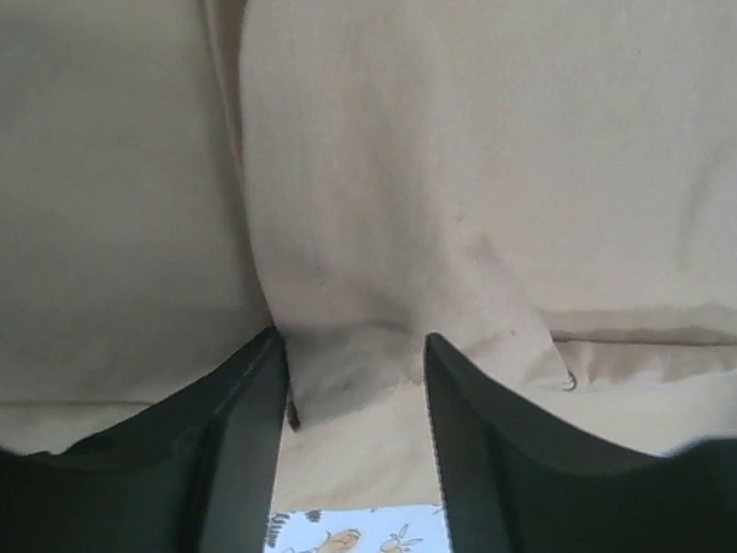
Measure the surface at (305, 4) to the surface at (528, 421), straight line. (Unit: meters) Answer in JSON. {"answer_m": 0.090}
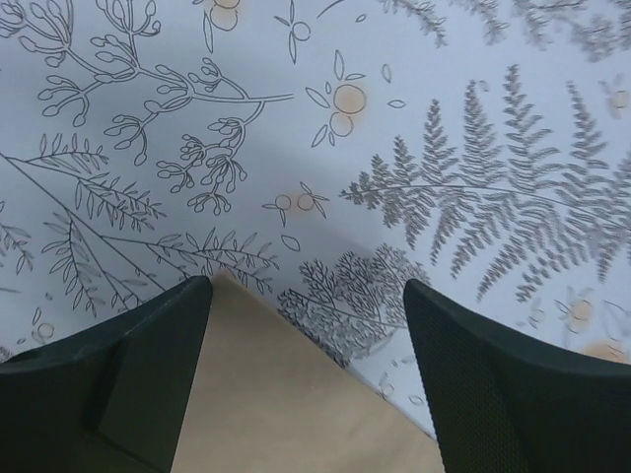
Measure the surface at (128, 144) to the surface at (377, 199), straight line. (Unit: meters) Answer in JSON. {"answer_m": 0.098}
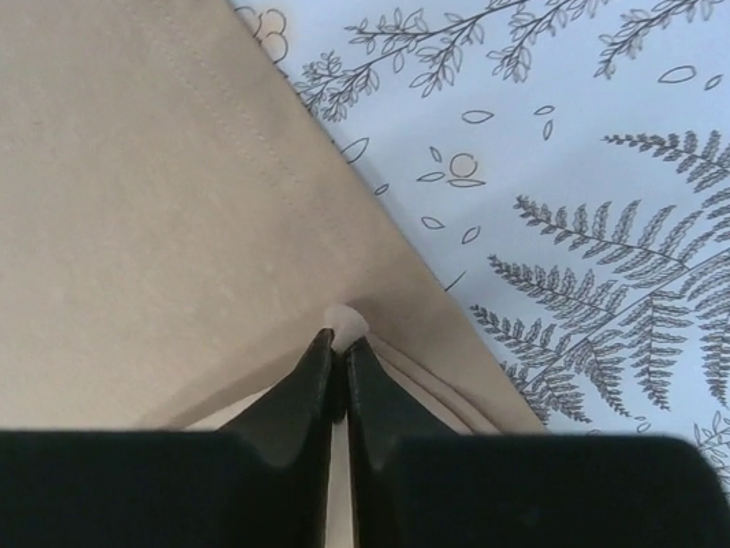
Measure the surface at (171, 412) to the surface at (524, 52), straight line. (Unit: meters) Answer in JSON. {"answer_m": 0.171}
